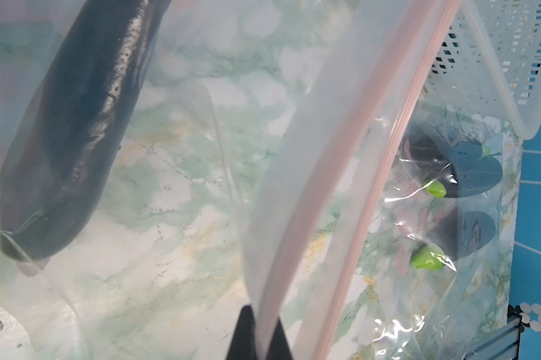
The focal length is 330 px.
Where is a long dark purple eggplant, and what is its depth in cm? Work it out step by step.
Position in the image: (92, 89)
Edges: (52, 62), (138, 97)
Apparent size = √((138 − 52)² + (97 − 62)²) = 93 px
Real size ≈ 4.1 cm
Depth = focal length × real size ÷ apparent size = 330 × 4.1 ÷ 93 = 14.5 cm
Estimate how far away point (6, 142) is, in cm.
18.9
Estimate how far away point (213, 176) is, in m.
0.26
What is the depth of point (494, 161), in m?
0.47
